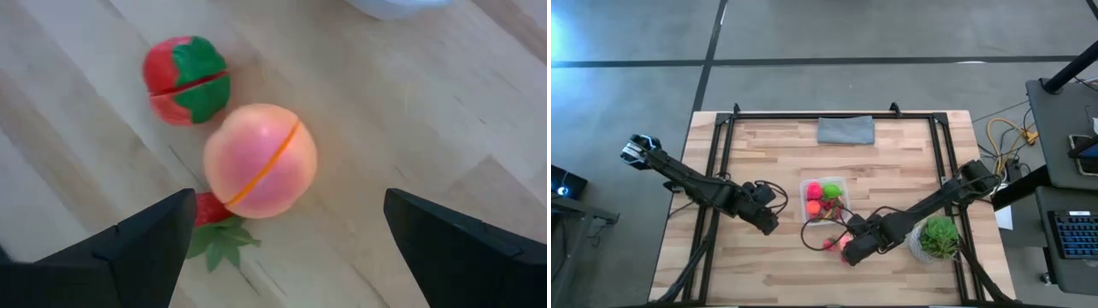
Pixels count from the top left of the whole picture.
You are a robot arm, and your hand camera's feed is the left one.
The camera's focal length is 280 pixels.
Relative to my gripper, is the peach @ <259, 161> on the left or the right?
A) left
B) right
A
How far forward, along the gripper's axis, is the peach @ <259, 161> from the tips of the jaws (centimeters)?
0.9 centimeters
